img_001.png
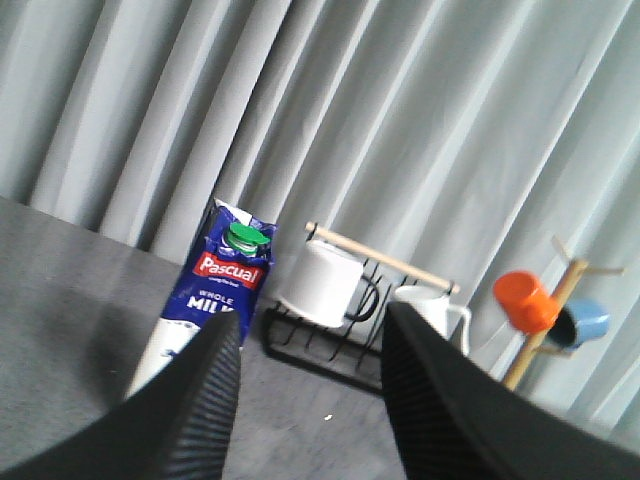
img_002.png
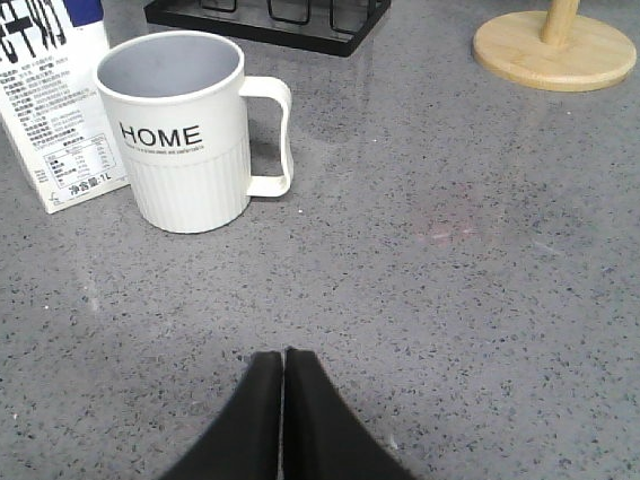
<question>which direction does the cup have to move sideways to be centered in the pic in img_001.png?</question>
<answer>left</answer>
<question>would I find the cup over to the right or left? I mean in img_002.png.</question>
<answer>left</answer>
